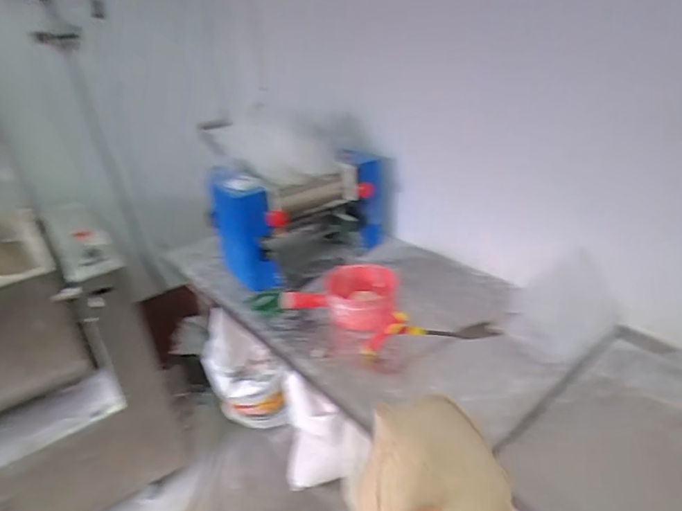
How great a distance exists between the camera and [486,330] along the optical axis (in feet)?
3.505

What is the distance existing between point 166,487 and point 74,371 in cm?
50.6

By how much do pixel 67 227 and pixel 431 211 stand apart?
1.245 m

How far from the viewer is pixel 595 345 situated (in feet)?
3.222

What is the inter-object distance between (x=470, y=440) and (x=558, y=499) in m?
0.581

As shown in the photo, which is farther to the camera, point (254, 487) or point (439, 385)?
point (254, 487)

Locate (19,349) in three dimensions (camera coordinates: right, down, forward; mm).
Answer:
(-864, 252, 1256)

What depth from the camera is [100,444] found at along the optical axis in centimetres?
140.9

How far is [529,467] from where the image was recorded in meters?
0.814

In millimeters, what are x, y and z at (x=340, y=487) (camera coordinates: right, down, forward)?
(-1, 683, 1379)

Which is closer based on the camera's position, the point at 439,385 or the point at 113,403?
the point at 439,385

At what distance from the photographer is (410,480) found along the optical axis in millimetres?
311

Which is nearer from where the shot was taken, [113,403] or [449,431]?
[449,431]

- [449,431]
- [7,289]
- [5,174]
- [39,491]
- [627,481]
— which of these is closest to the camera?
[449,431]

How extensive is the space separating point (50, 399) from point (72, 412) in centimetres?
11.3

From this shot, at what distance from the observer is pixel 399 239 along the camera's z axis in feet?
4.723

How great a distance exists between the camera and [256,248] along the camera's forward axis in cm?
125.9

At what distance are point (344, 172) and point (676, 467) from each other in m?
0.962

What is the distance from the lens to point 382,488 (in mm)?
311

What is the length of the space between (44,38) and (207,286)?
39.61 inches

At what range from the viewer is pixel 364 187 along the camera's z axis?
52.19 inches

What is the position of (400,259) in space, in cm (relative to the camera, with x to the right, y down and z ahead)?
(17.7, 1.1, 138.1)

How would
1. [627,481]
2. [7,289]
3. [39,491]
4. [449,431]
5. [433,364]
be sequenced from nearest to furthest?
1. [449,431]
2. [627,481]
3. [433,364]
4. [7,289]
5. [39,491]
